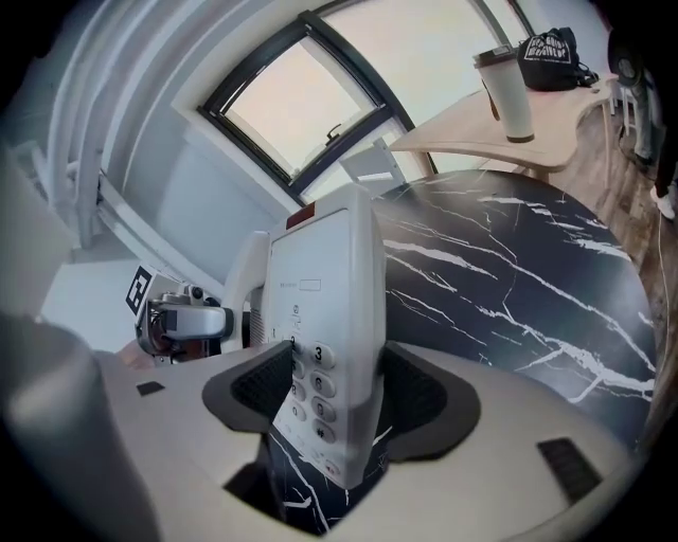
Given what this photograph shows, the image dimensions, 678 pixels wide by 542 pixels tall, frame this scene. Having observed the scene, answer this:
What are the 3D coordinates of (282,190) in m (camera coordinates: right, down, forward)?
(-0.391, -0.511, 0.982)

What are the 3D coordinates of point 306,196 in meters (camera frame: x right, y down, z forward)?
(-0.247, -0.508, 1.098)

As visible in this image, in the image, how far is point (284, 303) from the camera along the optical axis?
0.11m

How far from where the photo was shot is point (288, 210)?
846 millimetres

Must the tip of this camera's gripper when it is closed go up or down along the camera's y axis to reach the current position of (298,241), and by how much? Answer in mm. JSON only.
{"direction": "up", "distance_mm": 69}

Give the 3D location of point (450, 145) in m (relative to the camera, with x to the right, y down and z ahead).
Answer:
(0.305, -0.335, 0.329)

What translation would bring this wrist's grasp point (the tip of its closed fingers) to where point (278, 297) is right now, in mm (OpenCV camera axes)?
(-38, -30, 4)

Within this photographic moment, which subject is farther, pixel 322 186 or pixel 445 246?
pixel 322 186

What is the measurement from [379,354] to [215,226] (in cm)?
111.2

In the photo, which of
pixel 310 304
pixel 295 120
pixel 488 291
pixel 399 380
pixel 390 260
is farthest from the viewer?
pixel 295 120

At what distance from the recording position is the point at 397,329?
0.21m

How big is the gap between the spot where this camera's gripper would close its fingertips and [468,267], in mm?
203

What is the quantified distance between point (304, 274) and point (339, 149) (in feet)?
3.74

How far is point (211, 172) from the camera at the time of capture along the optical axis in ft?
2.12

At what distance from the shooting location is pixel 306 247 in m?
0.10

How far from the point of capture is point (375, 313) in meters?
0.08

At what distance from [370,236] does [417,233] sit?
0.801ft

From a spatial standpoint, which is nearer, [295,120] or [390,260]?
[390,260]

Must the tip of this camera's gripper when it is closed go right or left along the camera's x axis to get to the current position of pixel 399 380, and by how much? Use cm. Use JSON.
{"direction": "right", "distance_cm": 3.7}

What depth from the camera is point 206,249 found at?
2.884 ft

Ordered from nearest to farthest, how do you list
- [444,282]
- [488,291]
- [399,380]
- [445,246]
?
[399,380], [488,291], [444,282], [445,246]

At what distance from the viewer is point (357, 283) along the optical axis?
0.08 m

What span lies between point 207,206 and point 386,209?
3.218 feet

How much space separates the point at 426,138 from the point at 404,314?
653 millimetres

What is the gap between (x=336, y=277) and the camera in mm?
84

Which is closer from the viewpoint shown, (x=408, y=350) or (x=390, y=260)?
(x=408, y=350)

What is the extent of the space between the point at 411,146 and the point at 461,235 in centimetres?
51.9
